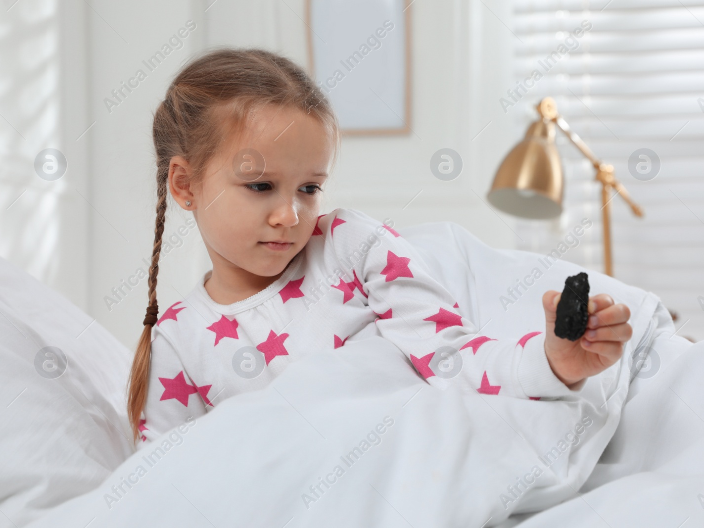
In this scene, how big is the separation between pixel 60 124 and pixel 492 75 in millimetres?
1210

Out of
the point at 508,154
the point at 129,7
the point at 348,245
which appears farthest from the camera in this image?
the point at 129,7

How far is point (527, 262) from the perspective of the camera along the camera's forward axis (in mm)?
883

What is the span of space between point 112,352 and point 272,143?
1.30ft

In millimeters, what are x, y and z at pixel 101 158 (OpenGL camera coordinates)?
(-696, 293, -1731)

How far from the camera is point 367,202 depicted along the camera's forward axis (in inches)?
71.0

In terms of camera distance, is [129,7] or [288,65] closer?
[288,65]

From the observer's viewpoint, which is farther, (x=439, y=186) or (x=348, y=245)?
(x=439, y=186)

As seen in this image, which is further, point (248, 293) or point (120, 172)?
point (120, 172)

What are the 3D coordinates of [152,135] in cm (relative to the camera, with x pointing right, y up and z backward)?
(-30, 20, -95)

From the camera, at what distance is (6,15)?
1.40 m

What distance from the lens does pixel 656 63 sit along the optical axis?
184cm

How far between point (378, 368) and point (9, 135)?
1.16 meters

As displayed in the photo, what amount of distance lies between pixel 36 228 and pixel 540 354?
128cm

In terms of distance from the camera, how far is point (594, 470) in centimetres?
58

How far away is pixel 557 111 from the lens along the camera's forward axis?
182 cm

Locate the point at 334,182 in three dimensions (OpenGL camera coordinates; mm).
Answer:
(-49, 221, -1704)

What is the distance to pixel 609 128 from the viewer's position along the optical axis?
1871 mm

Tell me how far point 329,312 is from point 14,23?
45.4 inches

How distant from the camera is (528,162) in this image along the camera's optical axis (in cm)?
137

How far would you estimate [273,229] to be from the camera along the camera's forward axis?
2.49 feet

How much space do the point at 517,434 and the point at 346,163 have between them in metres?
1.37

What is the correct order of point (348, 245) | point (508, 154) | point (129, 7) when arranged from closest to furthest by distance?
point (348, 245) → point (508, 154) → point (129, 7)
